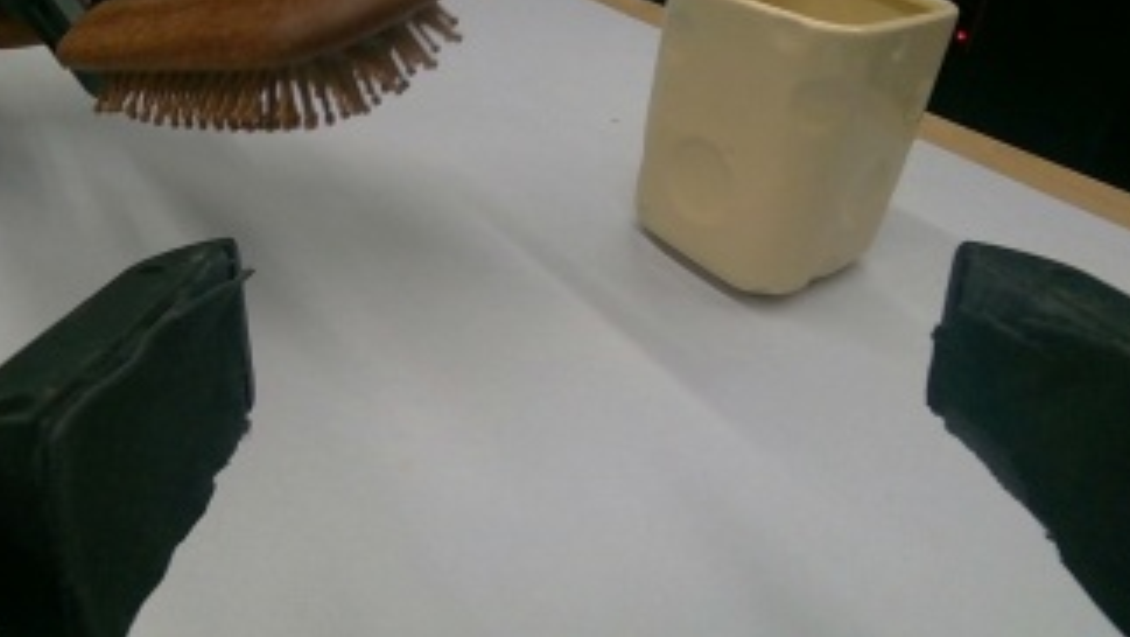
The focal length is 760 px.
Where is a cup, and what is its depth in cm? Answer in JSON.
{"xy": [799, 40], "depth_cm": 23.7}
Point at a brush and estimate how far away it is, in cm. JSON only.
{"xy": [274, 43], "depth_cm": 21.1}
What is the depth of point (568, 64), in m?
0.501
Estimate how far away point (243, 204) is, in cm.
32.8
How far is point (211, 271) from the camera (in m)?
0.080
